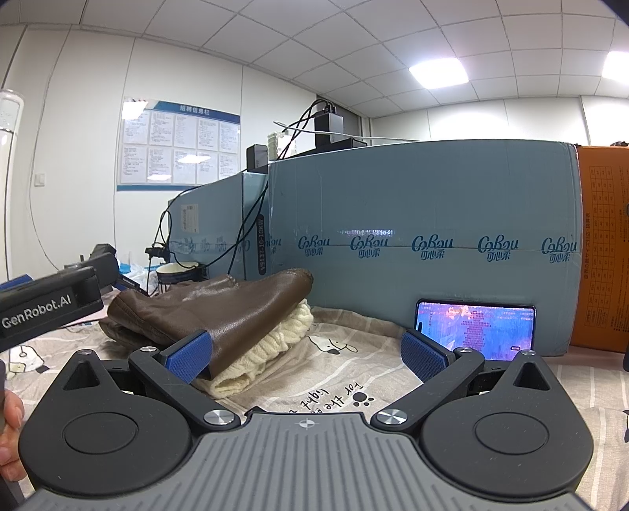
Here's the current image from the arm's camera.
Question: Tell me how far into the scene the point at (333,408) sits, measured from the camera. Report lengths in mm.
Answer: 238

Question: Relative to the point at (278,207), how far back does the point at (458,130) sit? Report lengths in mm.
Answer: 2754

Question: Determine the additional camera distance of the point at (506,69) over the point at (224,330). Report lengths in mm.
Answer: 1819

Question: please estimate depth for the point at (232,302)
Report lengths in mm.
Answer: 317

